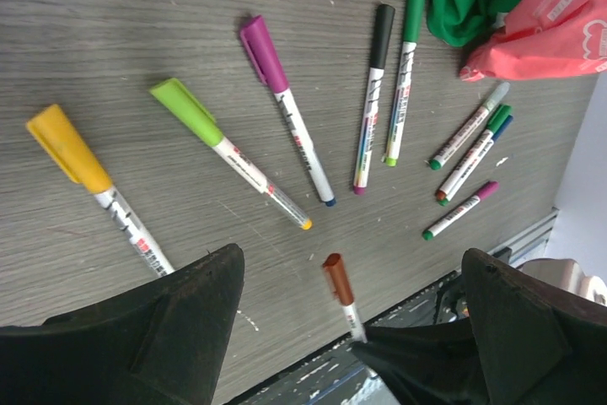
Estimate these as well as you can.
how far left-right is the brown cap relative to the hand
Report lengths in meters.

Left: 0.012 m

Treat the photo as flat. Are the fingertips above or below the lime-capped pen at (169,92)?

Below

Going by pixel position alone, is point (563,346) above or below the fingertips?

Below

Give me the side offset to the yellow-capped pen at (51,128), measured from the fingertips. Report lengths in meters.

Left: 0.126 m

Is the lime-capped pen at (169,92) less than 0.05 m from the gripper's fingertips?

No

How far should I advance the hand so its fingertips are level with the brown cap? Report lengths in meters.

About 0.038 m

